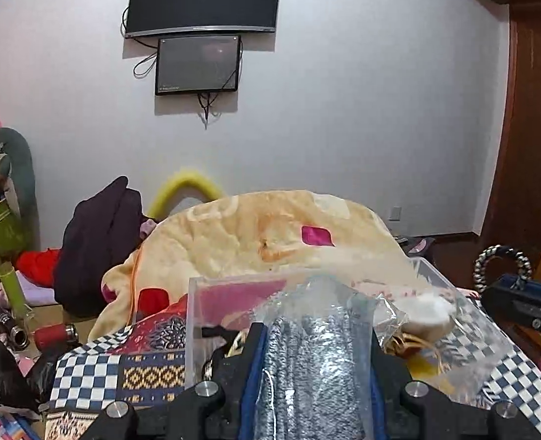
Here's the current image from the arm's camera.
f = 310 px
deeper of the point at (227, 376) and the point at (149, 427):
point at (227, 376)
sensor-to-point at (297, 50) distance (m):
1.41
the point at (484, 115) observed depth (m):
1.76
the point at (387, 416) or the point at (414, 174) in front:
point at (387, 416)
